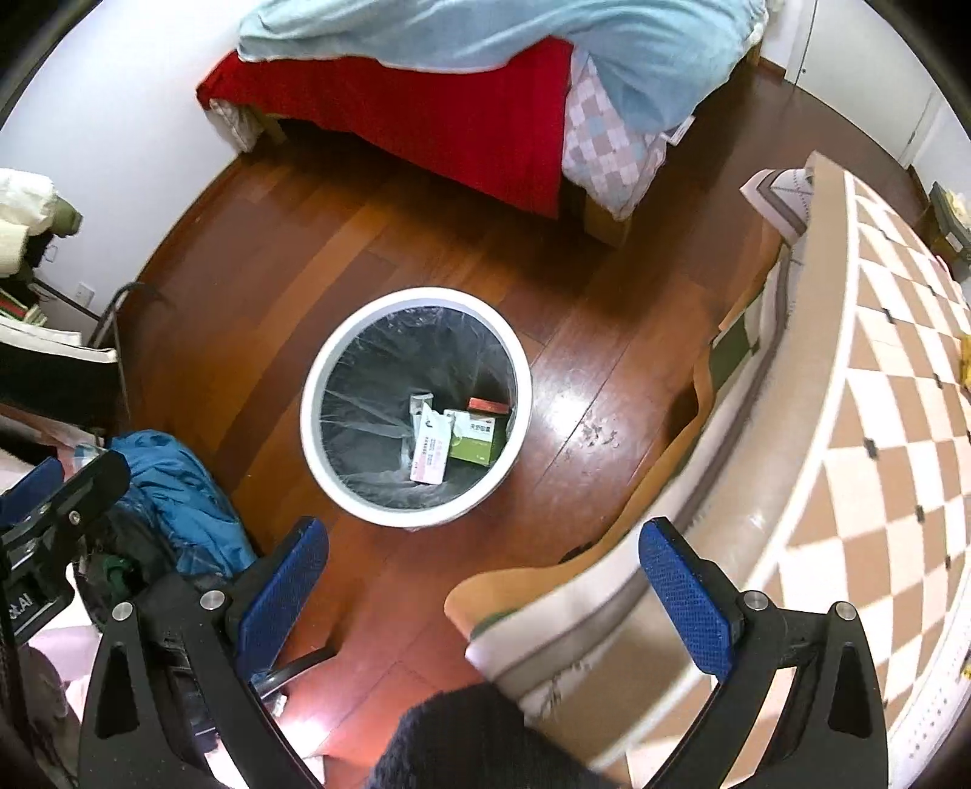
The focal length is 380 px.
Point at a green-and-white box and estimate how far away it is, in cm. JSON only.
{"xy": [474, 439], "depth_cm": 53.6}
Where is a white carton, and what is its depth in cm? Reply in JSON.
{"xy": [433, 453], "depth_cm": 52.3}
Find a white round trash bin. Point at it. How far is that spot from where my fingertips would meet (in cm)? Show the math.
Where the fingertips would meet: at (486, 515), depth ≈ 12.9 cm
White round trash bin: at (521, 389), depth ≈ 34.5 cm
Forward = object depth − fingertip depth = 34.5 − 12.9 = 21.6 cm
Right of the fingertips ≈ 3.4 cm
Down from the fingertips ≈ -5.7 cm
Straight-line distance = √(forward² + right² + down²) = √(21.6² + 3.4² + (-5.7)²) = 22.6 cm
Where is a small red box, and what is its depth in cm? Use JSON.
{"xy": [487, 405], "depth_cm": 51.2}
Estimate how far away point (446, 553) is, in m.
0.581
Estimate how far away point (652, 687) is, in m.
0.125
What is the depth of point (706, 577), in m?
0.071
